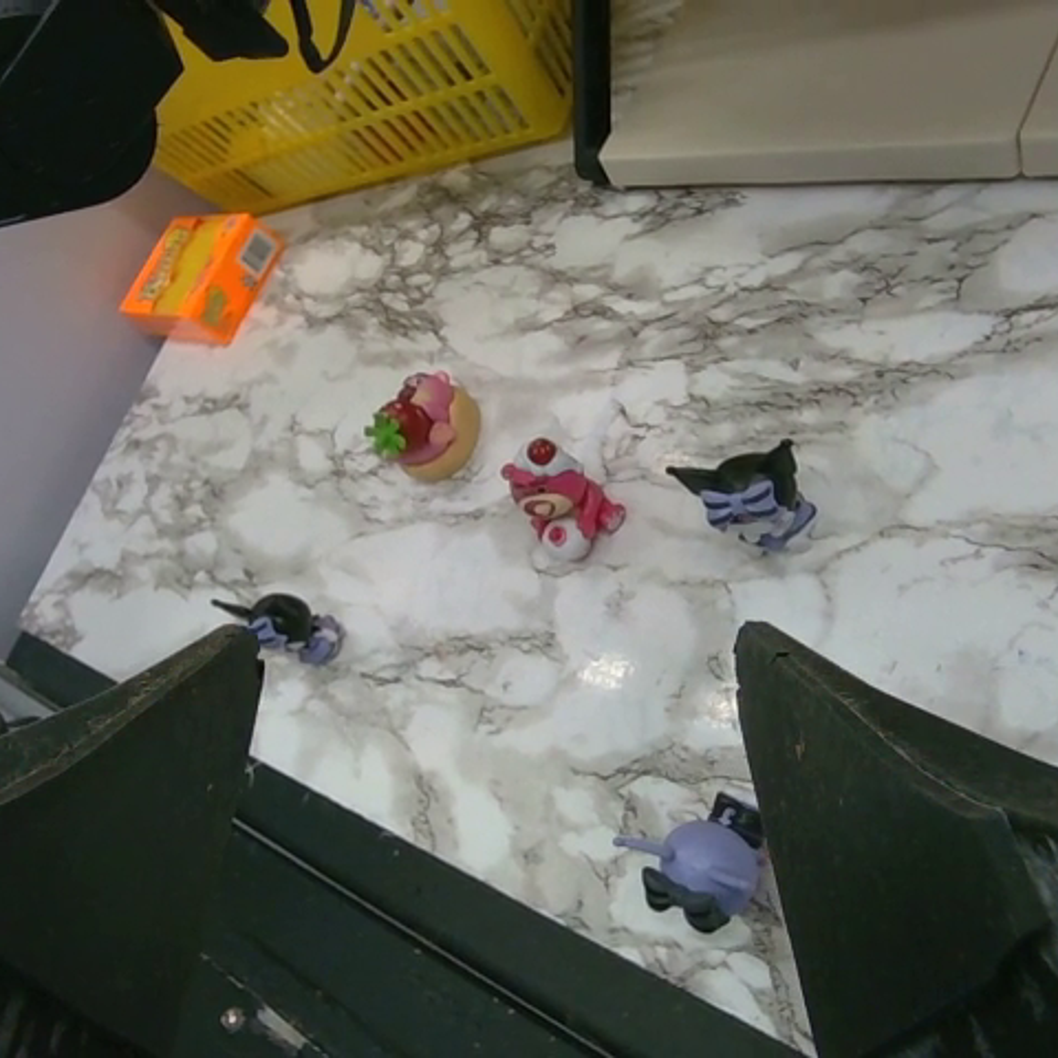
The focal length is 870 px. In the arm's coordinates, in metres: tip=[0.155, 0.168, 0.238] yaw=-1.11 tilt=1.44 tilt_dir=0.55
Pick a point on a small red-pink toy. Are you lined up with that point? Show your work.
Small red-pink toy: pixel (569, 508)
Spot straight below the gripper: (846, 857)
Gap right in the image ≈ -0.091 m
Gap up in the image ≈ 0.166 m
Image right, in the arm's axes = (cos(yaw), sin(yaw)) = (cos(-1.11), sin(-1.11)) = (0.445, -0.896)
Image up, in the arm's axes = (-sin(yaw), cos(yaw)) = (0.896, 0.445)
Move = gap right × image right + gap up × image up = -0.091 × (0.445, -0.896) + 0.166 × (0.896, 0.445) = (0.108, 0.155) m
New position = tip + move = (0.155, 0.168) + (0.108, 0.155) = (0.263, 0.323) m
Length of the move = √(0.108² + 0.155²) = 0.189 m
Lined up (within 0.02 m)? 0.189 ≥ 0.02, so no
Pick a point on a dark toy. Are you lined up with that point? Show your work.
Dark toy: pixel (285, 622)
Spot straight below the gripper: (846, 857)
Gap right in the image ≈ -0.258 m
Gap up in the image ≈ 0.140 m
Image right, in the arm's axes = (cos(yaw), sin(yaw)) = (cos(-1.11), sin(-1.11)) = (0.445, -0.896)
Image up, in the arm's axes = (-sin(yaw), cos(yaw)) = (0.896, 0.445)
Move = gap right × image right + gap up × image up = -0.258 × (0.445, -0.896) + 0.140 × (0.896, 0.445) = (0.011, 0.293) m
New position = tip + move = (0.155, 0.168) + (0.011, 0.293) = (0.166, 0.461) m
Length of the move = √(0.011² + 0.293²) = 0.293 m
Lined up (within 0.02 m)? 0.293 ≥ 0.02, so no
